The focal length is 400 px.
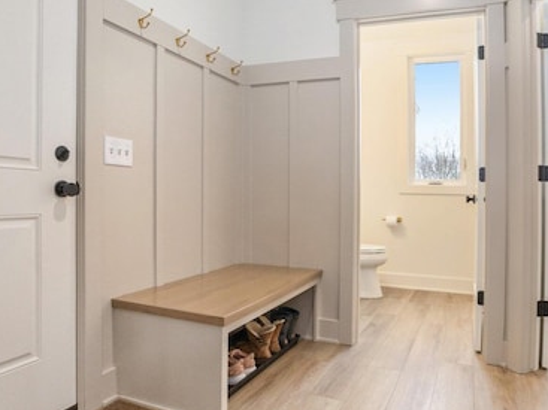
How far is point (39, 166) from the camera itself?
64.9 inches

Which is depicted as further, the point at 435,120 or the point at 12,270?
the point at 435,120

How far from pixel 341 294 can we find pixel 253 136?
1.22 m

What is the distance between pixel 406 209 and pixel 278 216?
1732 mm

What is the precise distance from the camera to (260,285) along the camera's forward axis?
2181 millimetres

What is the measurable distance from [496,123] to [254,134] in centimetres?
153

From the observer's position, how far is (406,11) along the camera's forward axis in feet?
7.56

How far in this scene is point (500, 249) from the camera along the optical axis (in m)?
2.09

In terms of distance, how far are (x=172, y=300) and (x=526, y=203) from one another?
1842 mm

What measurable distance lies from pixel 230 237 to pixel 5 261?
1.36 meters

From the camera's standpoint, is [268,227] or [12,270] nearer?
[12,270]

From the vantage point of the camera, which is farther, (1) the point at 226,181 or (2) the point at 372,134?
(2) the point at 372,134

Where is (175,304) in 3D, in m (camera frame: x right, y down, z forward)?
(-0.41, 0.43, 1.82)

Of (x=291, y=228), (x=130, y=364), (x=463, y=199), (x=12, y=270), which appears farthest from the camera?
(x=463, y=199)

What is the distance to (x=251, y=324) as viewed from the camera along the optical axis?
7.57 feet

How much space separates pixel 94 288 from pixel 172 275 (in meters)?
0.49

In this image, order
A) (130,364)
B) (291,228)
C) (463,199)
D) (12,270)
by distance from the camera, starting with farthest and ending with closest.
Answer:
(463,199) → (291,228) → (130,364) → (12,270)

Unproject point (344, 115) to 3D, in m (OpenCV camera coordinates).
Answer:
(0.45, -0.56, 2.48)

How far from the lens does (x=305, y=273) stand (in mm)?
2484

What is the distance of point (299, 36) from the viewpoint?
8.67 ft

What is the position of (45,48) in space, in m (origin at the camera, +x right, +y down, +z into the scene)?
(-0.85, -0.60, 1.65)

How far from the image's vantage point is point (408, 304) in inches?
132

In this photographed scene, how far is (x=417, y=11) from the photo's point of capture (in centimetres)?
228
